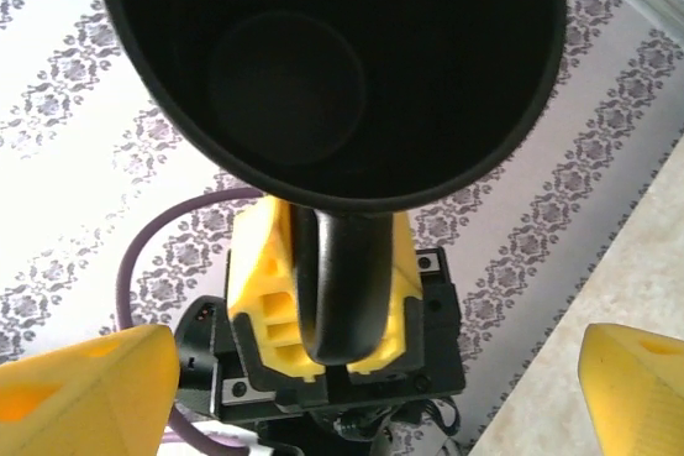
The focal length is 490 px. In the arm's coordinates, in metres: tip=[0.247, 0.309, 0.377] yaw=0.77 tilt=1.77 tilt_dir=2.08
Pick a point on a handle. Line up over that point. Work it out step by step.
Handle: pixel (340, 283)
Spot straight below the gripper: below the picture
Gap right in the picture ≈ 0.004 m
Gap up in the picture ≈ 0.004 m
Picture right, in the arm's axes = (cos(yaw), sin(yaw)) = (cos(0.77), sin(0.77)) = (0.718, 0.696)
Picture up, in the arm's axes = (-sin(yaw), cos(yaw)) = (-0.696, 0.718)
Move = gap right × picture right + gap up × picture up = 0.004 × (0.718, 0.696) + 0.004 × (-0.696, 0.718) = (0.000, 0.006) m
Target = tip + move = (0.247, 0.309) + (0.000, 0.006) = (0.247, 0.315) m
Distance to move = √(0.000² + 0.006²) = 0.006 m
Lined up to begin with (within 0.02 m)? 0.006 < 0.02, so yes
